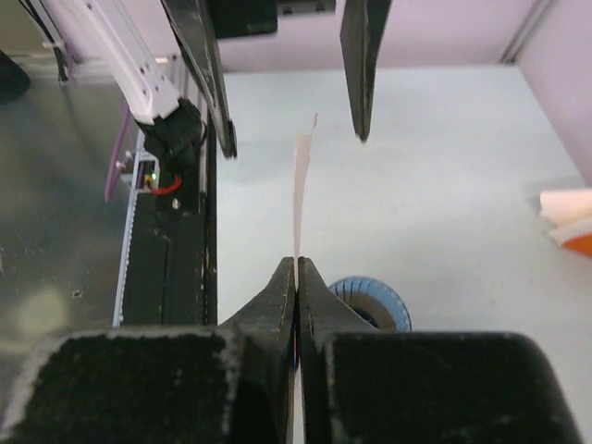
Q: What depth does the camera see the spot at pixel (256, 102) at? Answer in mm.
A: 752 mm
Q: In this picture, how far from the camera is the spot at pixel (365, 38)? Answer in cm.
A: 18 cm
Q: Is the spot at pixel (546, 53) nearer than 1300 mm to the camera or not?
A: Yep
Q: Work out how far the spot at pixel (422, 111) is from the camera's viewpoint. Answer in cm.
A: 77 cm
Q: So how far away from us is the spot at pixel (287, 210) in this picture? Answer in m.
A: 0.63 m
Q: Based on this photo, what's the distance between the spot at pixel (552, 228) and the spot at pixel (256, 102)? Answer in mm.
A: 614 mm
